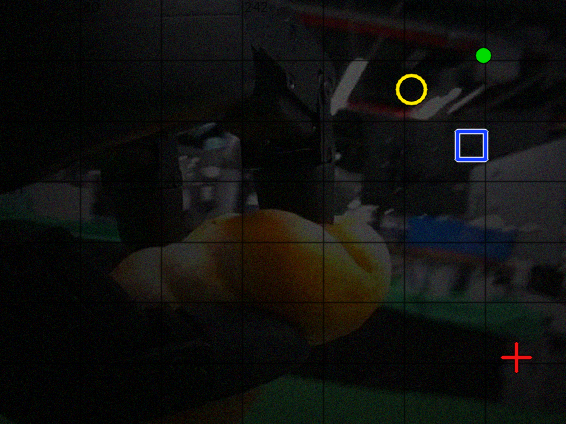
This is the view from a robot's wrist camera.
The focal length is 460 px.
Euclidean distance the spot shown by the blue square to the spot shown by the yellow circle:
13 ft.
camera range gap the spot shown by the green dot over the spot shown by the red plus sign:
12 ft.
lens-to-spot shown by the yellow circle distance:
20 ft.
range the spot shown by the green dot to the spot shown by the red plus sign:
14 ft.
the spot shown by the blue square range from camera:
8 ft.
